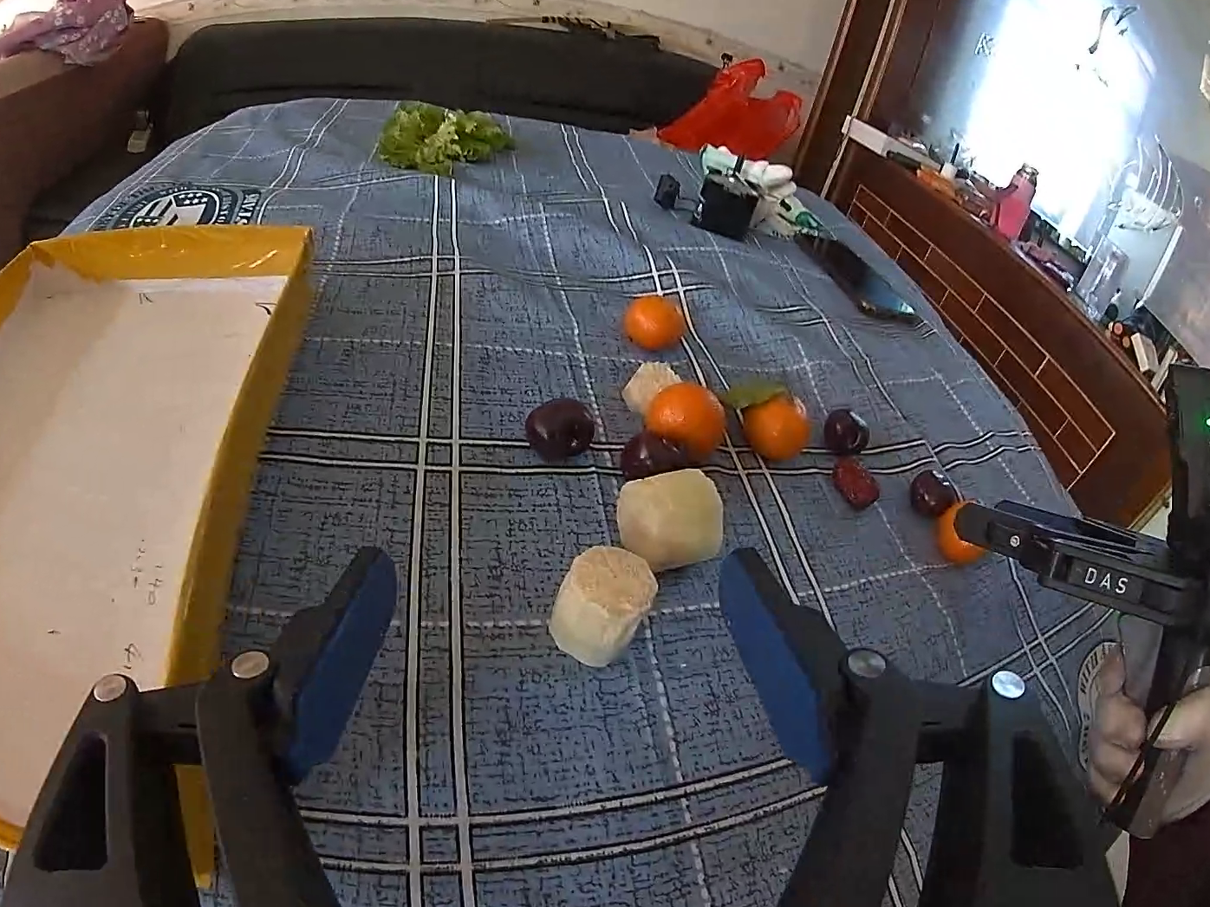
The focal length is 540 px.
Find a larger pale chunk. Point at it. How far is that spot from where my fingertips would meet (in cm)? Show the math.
Where the fingertips would meet: pixel (557, 552), depth ≈ 13.1 cm
Larger pale chunk: pixel (670, 519), depth ≈ 18.6 cm
Ahead = object depth - fingertip depth = 18.6 - 13.1 = 5.5 cm
Right of the fingertips ≈ 4.0 cm
Down from the fingertips ≈ 0.3 cm
Total distance = sqrt(ahead^2 + right^2 + down^2) = sqrt(5.5^2 + 4.0^2 + 0.3^2) = 6.8 cm
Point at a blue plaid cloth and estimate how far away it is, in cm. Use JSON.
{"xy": [475, 315], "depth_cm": 30.4}
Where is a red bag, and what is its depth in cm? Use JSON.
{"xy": [735, 107], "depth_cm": 104.3}
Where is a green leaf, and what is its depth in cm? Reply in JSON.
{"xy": [754, 395], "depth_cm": 25.5}
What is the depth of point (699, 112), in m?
1.118
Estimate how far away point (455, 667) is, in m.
0.158
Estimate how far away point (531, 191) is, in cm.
45.7
